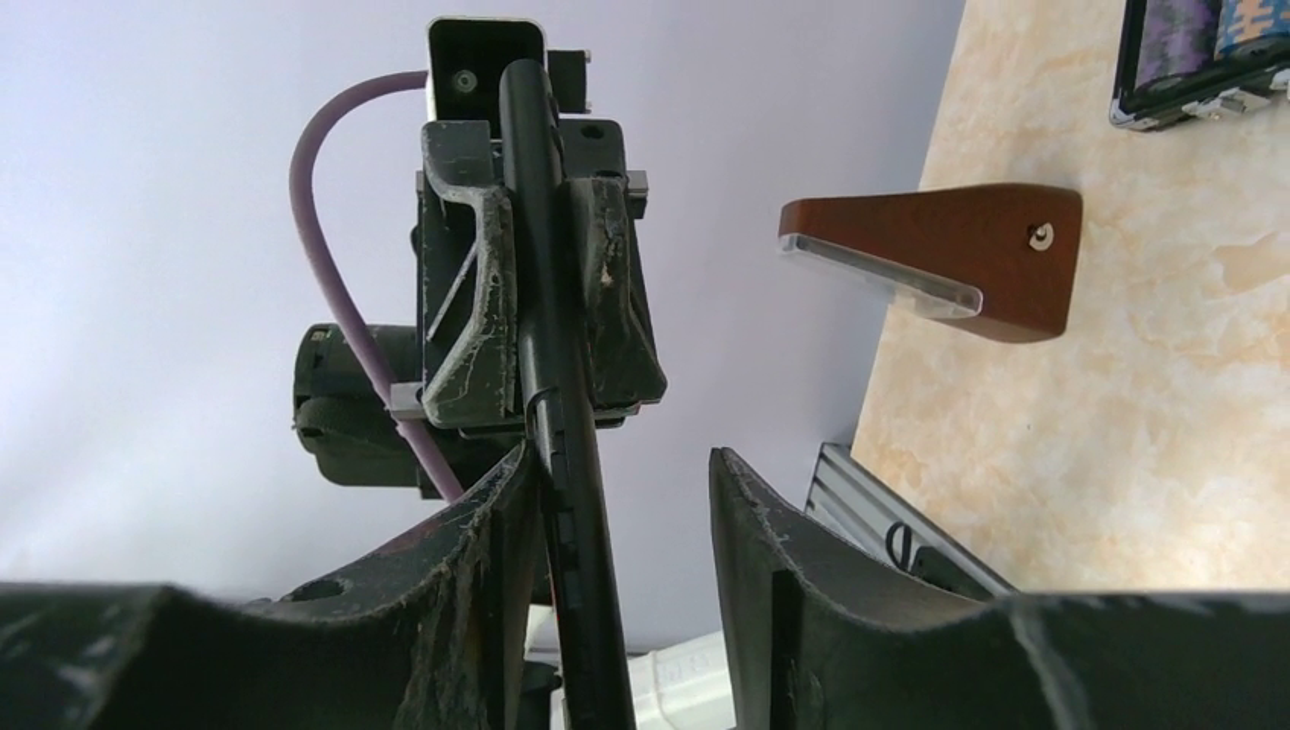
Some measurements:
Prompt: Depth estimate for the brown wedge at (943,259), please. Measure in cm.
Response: 44.2 centimeters.

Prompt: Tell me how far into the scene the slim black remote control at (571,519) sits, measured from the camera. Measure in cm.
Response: 11.7 centimeters.

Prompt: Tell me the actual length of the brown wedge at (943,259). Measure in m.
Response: 0.174 meters.

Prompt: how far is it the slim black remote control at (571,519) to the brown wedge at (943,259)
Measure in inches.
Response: 15.9 inches.

